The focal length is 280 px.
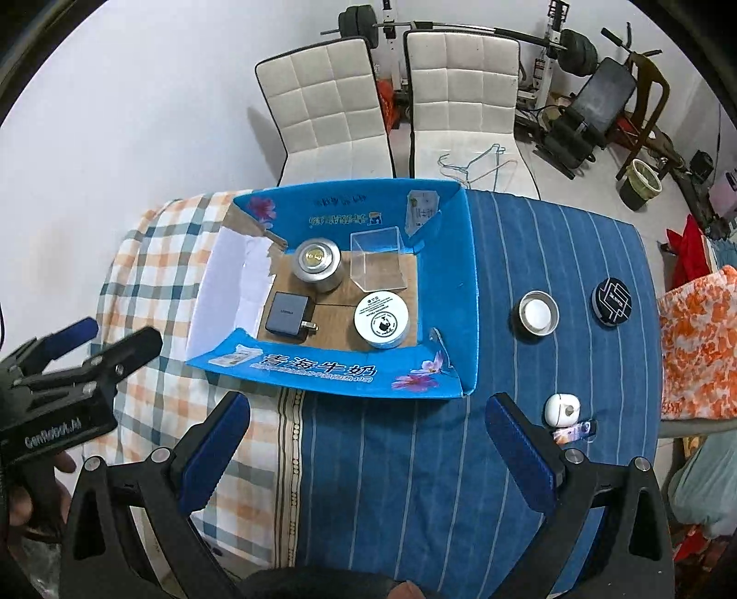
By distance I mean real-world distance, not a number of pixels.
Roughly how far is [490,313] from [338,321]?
21.8 cm

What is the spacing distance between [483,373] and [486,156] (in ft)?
2.755

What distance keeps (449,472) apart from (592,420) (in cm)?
22.8

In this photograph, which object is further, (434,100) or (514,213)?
(434,100)

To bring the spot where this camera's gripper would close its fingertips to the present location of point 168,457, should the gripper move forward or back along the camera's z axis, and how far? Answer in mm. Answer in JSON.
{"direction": "back", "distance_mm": 67}

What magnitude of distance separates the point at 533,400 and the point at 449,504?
182 mm

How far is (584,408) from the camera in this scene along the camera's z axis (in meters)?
0.305

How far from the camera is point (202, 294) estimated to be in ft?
1.125

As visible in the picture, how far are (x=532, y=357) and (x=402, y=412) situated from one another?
0.651 ft

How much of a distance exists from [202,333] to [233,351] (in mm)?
52

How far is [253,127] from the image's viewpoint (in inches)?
37.46

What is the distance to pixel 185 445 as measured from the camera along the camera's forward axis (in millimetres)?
70

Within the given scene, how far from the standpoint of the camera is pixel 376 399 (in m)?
0.364

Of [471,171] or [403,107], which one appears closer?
[471,171]

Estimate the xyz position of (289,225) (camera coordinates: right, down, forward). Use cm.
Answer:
(-11.6, -13.4, 40.9)

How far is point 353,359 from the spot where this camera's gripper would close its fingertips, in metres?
0.234

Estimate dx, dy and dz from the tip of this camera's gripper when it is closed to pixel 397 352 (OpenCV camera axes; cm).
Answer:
(4.0, 1.5, 23.5)

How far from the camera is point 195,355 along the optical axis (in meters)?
0.328

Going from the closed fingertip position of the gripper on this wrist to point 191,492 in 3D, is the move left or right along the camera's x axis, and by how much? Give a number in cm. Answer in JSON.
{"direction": "left", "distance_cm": 5.3}

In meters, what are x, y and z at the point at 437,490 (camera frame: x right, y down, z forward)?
(0.096, 0.235, 0.315)

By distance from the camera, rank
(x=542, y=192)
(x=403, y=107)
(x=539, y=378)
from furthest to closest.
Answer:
(x=403, y=107)
(x=542, y=192)
(x=539, y=378)

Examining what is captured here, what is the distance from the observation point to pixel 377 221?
15.18 inches

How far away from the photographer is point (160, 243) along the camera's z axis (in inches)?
20.26

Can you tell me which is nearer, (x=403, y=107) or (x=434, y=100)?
(x=434, y=100)

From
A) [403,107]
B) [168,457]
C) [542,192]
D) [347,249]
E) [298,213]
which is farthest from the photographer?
[403,107]

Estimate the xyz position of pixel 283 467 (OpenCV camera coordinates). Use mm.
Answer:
(-118, 225, 357)

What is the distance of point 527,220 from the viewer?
40.3cm
